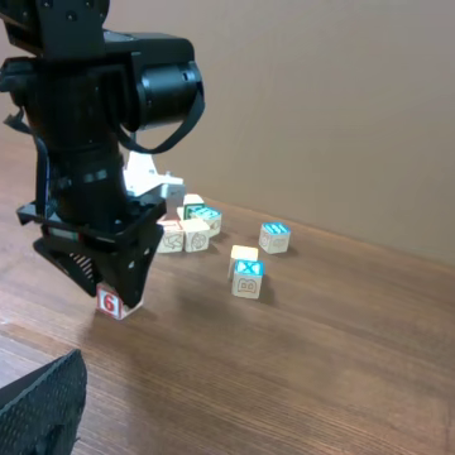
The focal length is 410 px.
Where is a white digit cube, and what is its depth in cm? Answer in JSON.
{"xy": [113, 307], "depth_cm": 37.8}
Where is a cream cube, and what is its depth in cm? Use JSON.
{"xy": [244, 253], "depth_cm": 47.1}
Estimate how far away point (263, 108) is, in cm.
61.1
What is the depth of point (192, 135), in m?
0.659
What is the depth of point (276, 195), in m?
0.655
